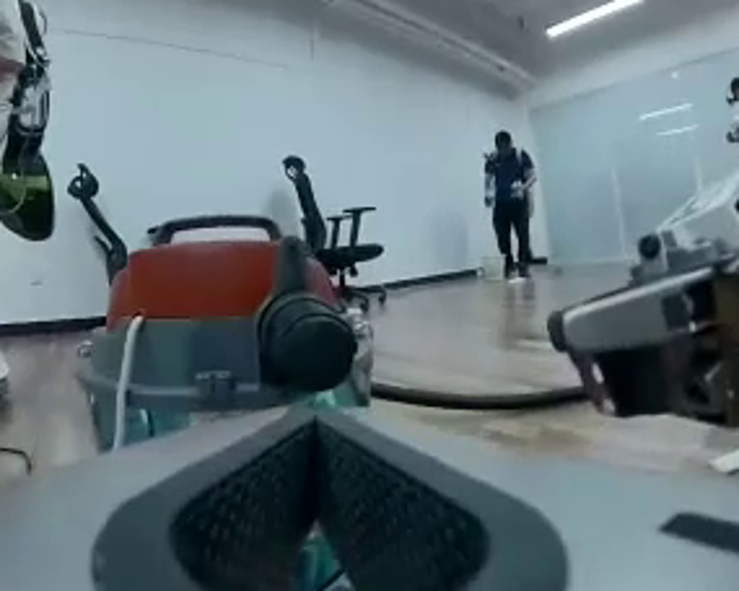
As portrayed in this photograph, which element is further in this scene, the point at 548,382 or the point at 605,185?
the point at 605,185

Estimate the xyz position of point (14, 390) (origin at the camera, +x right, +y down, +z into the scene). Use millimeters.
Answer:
(-1275, 421, 1122)

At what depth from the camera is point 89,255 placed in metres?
2.286

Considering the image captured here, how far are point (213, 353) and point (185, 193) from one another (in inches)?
110.94

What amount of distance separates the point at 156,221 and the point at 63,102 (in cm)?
112.2

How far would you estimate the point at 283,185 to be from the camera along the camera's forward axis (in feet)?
10.588

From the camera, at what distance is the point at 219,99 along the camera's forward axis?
276.5 cm

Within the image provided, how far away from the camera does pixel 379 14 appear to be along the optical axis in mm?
3357

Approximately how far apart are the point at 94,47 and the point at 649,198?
6385 mm

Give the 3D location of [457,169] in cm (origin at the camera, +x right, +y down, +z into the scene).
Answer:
(115.0, -156.3, 478.8)

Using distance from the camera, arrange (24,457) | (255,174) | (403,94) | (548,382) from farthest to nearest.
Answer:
(403,94)
(255,174)
(548,382)
(24,457)

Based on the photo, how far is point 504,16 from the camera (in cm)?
483.1

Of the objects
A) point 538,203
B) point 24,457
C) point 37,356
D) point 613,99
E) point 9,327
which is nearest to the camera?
point 24,457

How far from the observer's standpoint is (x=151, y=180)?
8.227 feet

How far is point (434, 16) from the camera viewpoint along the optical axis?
160.33 inches

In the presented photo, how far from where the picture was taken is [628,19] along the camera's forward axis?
169.09 inches

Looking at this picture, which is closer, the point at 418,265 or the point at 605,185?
the point at 418,265

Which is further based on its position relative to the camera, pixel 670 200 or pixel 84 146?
pixel 670 200

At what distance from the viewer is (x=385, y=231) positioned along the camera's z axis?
13.161 ft

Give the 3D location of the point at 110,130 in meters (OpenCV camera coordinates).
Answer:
(-1.859, -1.127, 2.258)

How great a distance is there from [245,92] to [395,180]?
184.9 cm

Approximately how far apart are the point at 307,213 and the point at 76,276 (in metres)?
1.768

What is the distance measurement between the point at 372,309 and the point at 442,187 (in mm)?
2263
